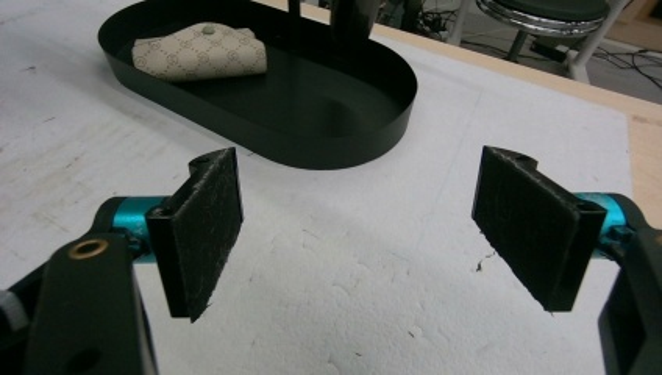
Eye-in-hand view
Distance, pixel (214,238) to pixel (75,236)? In m, please. Tell me briefly.
Answer: approx 0.156 m
Estimate depth: pixel (177,122). In m, please. Tell me briefly.
Answer: Approximately 0.267 m.
between pixel (75,236) and pixel (216,357) which is further from camera
Answer in a sentence.
Answer: I'd go with pixel (75,236).
How far is pixel (214,238) from where the picture was taken? In m, please. Tell me briefly.
Answer: Roughly 0.093 m.
How far off is pixel (53,116) from whoever took this picture? In m, please. Tell me briefly.
Answer: 0.264 m, roughly.
Depth-wise, which is further back, pixel (205,353) or pixel (644,67)? Answer in a sentence.
Answer: Pixel (644,67) is farther.
Measure the straight-line distance from pixel (53,116) to pixel (644,67). In m, please. Tell me briefly.
Answer: ~2.439 m
